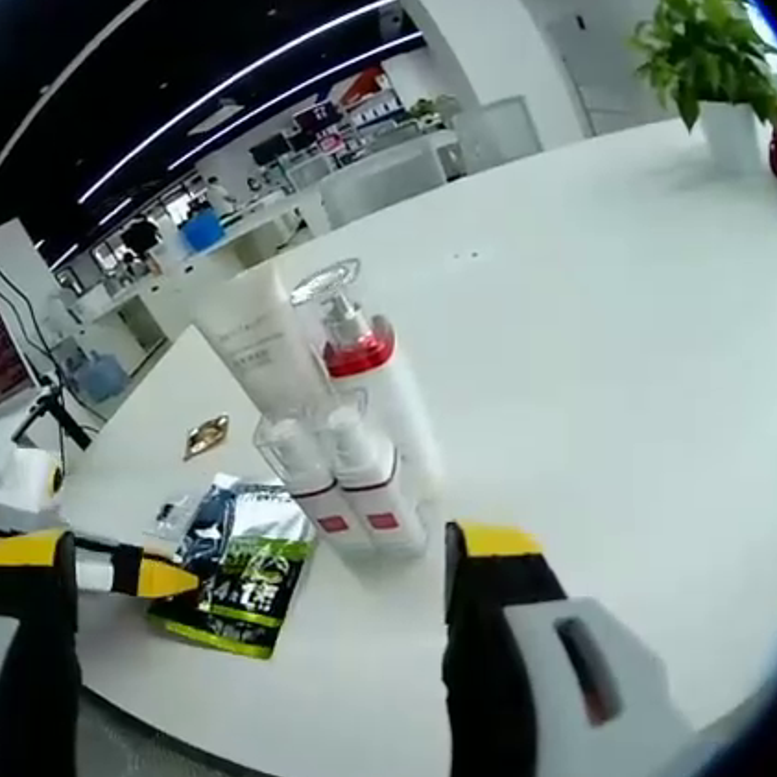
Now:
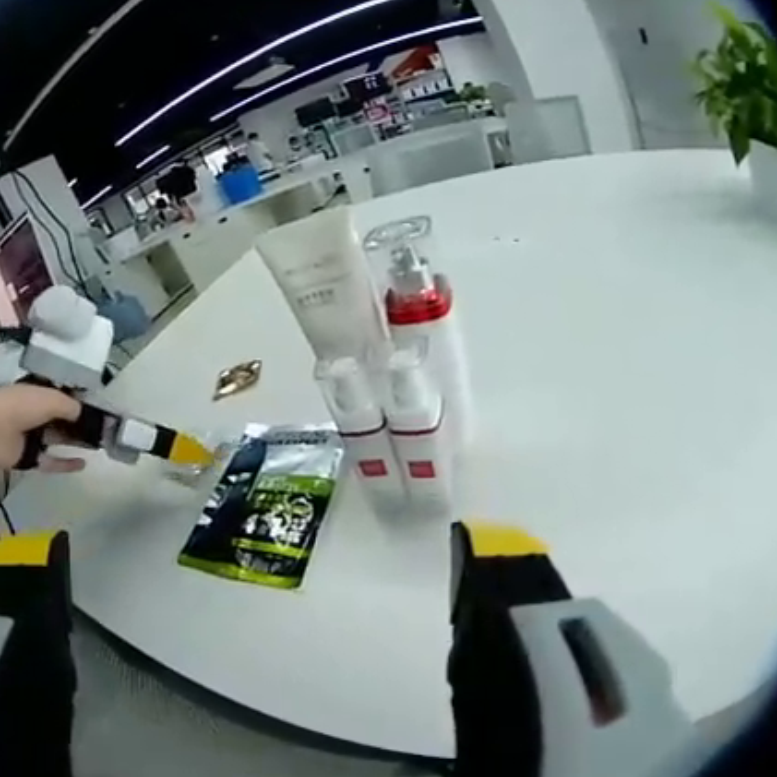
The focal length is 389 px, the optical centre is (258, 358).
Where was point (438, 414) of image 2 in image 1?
[390, 465]
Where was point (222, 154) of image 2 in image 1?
[183, 201]
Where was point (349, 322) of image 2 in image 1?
[289, 379]
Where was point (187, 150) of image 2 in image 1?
[148, 201]
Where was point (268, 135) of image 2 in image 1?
[227, 177]
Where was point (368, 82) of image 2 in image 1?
[318, 112]
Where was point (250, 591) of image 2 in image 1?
[225, 658]
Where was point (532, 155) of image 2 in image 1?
[485, 162]
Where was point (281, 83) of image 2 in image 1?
[233, 125]
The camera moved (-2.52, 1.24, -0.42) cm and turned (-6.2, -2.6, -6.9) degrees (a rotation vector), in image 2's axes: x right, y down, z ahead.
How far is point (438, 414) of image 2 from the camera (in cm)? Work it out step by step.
In image 1: (390, 465)
Lens distortion: too large to triangulate
Depth ≈ 18.0 cm
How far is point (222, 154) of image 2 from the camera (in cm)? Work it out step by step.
In image 1: (183, 201)
Lens distortion: too large to triangulate
Depth ≈ 502.4 cm
